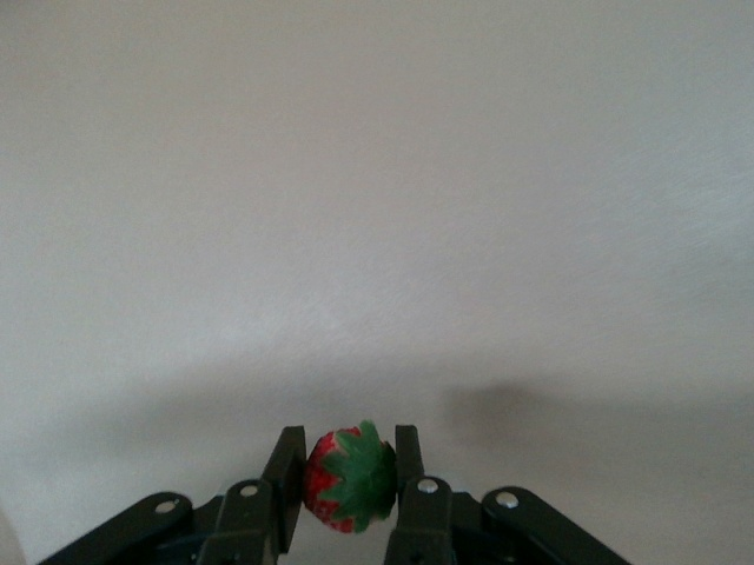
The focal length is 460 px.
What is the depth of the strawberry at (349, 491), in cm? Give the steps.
Real size ≈ 2.9 cm
Edges: (349, 429), (349, 532)
Apparent size = 532 - 429 = 103 px
Depth = focal length × real size / apparent size = 460 × 2.9 / 103 = 13.0 cm
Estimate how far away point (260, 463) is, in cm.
25.8
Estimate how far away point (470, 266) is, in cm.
21.9
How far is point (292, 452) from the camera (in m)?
0.140
